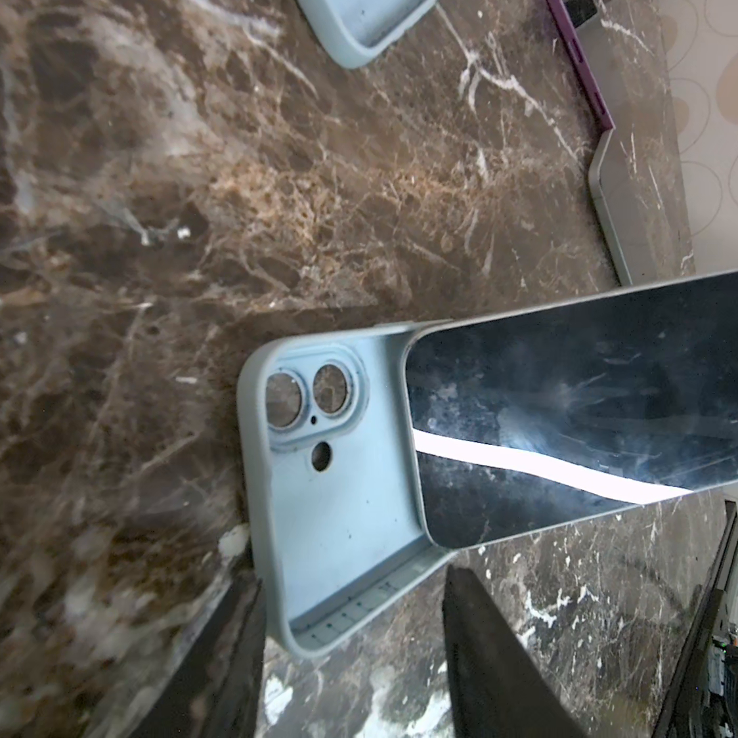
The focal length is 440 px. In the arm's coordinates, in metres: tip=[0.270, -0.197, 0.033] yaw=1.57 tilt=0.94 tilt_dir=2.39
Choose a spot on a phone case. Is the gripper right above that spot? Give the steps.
Phone case: at (345, 550)
Spot straight below the gripper: (284, 573)
Error right in the image ≈ 0.020 m
Error up in the image ≈ 0.002 m
Image right, in the arm's axes = (cos(yaw), sin(yaw)) = (cos(1.57), sin(1.57)) = (0.001, 1.000)
Image up, in the arm's axes = (-sin(yaw), cos(yaw)) = (-1.000, 0.001)
Move = error right × image right + error up × image up = 0.020 × (0.001, 1.000) + 0.002 × (-1.000, 0.001) = (-0.002, 0.020) m
Target = tip + move = (0.270, -0.197) + (-0.002, 0.020) = (0.268, -0.177) m
Distance to move = √((-0.002)² + 0.020²) = 0.02010 m
Lined up (within 0.02 m)? 0.02010 ≥ 0.02, so no
